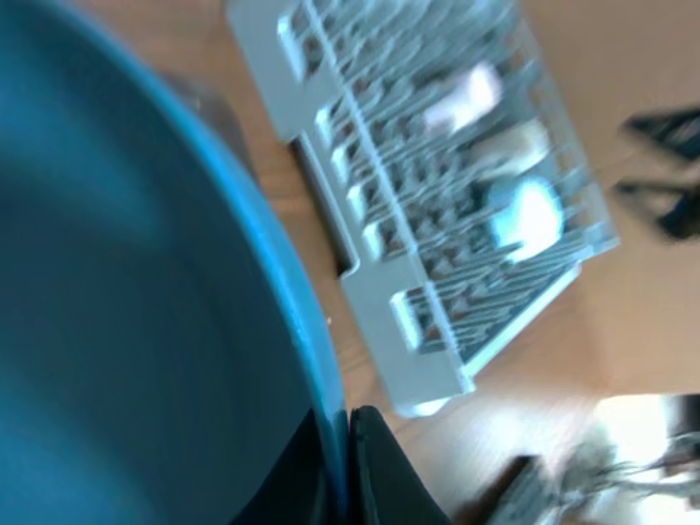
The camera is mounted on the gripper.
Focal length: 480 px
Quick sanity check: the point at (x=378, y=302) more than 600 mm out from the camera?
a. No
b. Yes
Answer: a
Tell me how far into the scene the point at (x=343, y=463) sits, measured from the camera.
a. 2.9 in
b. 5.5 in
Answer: a
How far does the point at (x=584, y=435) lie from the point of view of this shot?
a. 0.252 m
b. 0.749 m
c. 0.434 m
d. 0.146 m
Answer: b
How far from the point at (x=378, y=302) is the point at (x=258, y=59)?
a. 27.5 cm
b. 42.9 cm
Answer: a
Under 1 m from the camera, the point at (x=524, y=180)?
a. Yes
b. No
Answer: a
